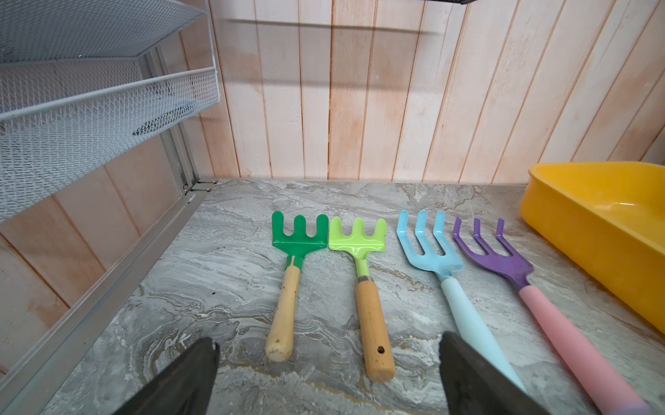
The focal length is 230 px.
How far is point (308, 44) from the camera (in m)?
0.375
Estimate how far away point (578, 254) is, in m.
0.273
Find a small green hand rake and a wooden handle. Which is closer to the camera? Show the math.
Small green hand rake: at (358, 244), depth ≈ 29.2 cm
Wooden handle: at (379, 363), depth ≈ 17.5 cm
Comparison: 17.5 < 29.2
Closer to the camera: wooden handle
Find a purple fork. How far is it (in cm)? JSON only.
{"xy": [585, 363], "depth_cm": 18.1}
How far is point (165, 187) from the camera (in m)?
0.418
